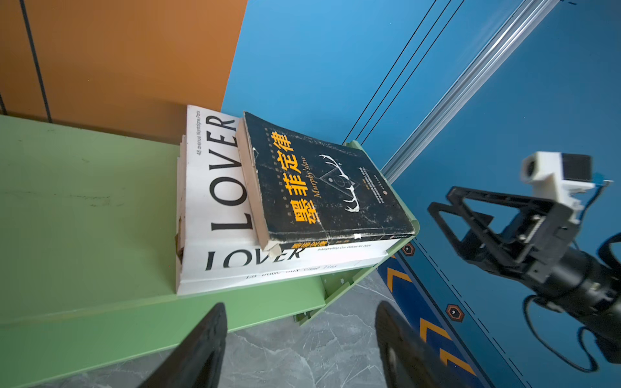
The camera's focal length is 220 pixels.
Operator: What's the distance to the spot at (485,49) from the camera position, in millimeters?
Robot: I'd say 540 millimeters.
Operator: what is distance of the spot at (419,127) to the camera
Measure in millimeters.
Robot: Roughly 670 millimeters.
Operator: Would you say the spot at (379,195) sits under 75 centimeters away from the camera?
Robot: Yes.
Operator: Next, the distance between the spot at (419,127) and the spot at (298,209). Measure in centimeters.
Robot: I get 62.2 centimeters.
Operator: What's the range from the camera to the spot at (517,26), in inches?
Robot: Close to 19.7 inches.
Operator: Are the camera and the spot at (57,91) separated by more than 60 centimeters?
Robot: No.
